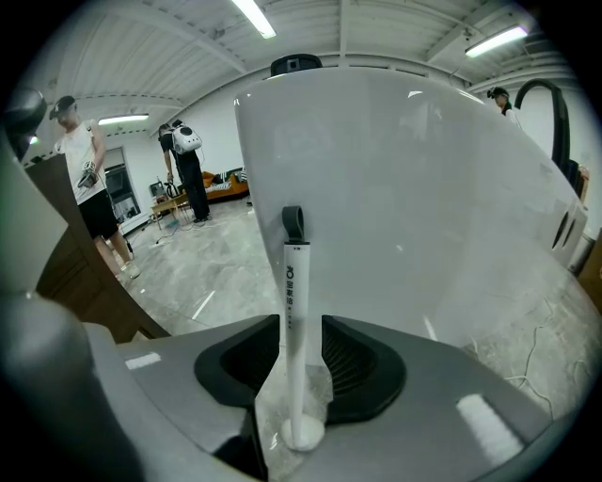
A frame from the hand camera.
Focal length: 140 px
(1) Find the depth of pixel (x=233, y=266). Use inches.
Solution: 31.7 in.
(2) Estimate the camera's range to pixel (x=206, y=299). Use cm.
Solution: 59.5 cm.
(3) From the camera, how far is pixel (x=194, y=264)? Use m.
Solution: 0.872 m.
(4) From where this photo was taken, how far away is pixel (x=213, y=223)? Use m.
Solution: 1.594 m.
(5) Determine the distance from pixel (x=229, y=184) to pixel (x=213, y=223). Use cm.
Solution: 134.4 cm.
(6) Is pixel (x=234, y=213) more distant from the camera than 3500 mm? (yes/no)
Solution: No.
